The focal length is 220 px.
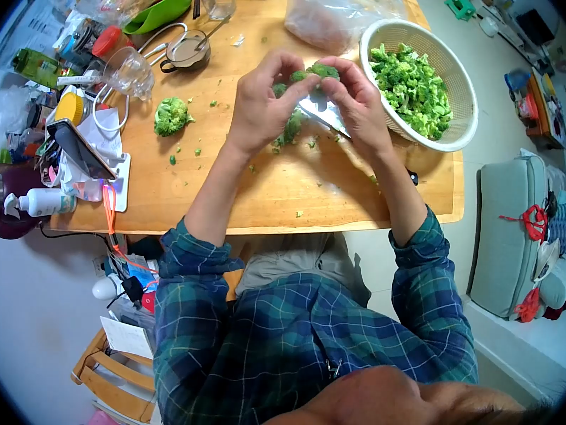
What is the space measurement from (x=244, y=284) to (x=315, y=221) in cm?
27.8

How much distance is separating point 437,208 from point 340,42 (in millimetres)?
360

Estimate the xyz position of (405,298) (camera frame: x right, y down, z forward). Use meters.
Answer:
(0.206, 0.146, 0.308)

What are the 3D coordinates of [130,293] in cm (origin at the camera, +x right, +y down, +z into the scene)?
(-51.6, 27.6, 56.9)

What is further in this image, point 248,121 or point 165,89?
point 165,89

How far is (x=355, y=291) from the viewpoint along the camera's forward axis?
1.677 ft

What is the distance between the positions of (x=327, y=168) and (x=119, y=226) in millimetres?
401

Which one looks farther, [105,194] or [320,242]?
[320,242]

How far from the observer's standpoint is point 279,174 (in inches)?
13.38

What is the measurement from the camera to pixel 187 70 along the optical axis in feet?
1.02

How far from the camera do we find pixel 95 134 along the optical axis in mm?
272

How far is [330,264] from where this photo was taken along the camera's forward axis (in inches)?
20.45

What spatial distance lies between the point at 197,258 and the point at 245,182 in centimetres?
13.8

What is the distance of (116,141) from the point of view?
0.31 meters

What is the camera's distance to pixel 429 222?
28.0cm

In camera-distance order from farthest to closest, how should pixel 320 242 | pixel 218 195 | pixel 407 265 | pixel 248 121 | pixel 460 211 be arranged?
pixel 320 242 → pixel 460 211 → pixel 407 265 → pixel 218 195 → pixel 248 121

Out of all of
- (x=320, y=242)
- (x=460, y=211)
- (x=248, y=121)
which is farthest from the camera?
(x=320, y=242)

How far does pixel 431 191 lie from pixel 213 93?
0.43m

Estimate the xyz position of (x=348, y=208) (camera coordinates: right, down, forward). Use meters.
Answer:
(0.107, -0.006, 0.343)

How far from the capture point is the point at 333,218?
345mm

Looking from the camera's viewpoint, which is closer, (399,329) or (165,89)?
(399,329)

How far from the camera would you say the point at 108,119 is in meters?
0.28

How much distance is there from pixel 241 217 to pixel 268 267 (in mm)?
198
